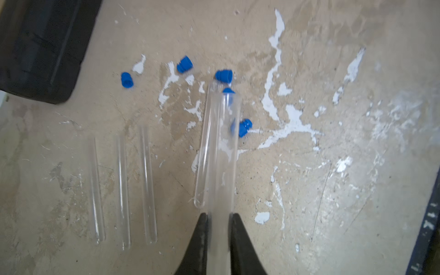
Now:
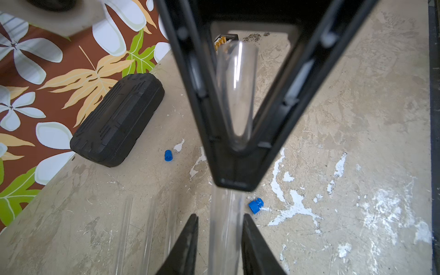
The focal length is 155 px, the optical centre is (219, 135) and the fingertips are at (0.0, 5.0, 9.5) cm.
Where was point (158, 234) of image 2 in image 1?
[132, 172]
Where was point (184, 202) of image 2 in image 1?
[157, 134]
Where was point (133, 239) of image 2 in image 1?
[106, 180]
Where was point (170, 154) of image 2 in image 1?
[129, 77]
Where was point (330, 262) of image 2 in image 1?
[326, 178]
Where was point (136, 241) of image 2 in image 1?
[110, 181]
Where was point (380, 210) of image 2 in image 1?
[394, 116]
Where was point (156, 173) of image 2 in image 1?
[117, 104]
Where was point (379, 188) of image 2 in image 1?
[399, 91]
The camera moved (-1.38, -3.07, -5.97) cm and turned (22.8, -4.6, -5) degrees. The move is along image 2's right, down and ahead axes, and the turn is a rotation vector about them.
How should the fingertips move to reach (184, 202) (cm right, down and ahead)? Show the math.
In image 1: (157, 134)
Lens distortion: small
Corrected for the turn = (157, 134) rotated by (-22.8, 4.6, 5) degrees = (165, 193)
Disparity in x = 165 - 184 = -19 px
Pixels from centre = 165 - 219 = -54 px
Depth = (focal length × move right - pixels from centre × move ahead) / disparity = (155 × (-1.38) - (-54) × (-5.97)) / (-19) = (-213.9 - 322.38) / (-19) = -536.28 / (-19) = 28.2 cm
Right of the camera ≈ -6.4 cm
Down from the camera ≈ 11.3 cm
From the fingertips = (right, down, depth) - fingertips = (-6.4, 11.3, 28.2) - (0.0, 5.0, 9.5) = (-6.4, 6.3, 18.7) cm
Between the fingers? no
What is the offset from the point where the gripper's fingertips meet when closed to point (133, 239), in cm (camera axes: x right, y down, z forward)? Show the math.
In image 1: (106, 180)
Lens distortion: small
Corrected for the turn = (106, 180) rotated by (-22.8, 4.6, 5) degrees = (97, 242)
Disparity in x = 97 - 133 = -36 px
Pixels from centre = 97 - 219 = -122 px
Depth = (focal length × move right - pixels from centre × move ahead) / disparity = (155 × (-1.38) - (-122) × (-5.97)) / (-36) = (-213.9 - 728.34) / (-36) = -942.24 / (-36) = 26.2 cm
Right of the camera ≈ -14.6 cm
Down from the camera ≈ 16.6 cm
From the fingertips = (right, down, depth) - fingertips = (-14.6, 16.6, 26.2) - (0.0, 5.0, 9.5) = (-14.6, 11.6, 16.7) cm
Between the fingers? no
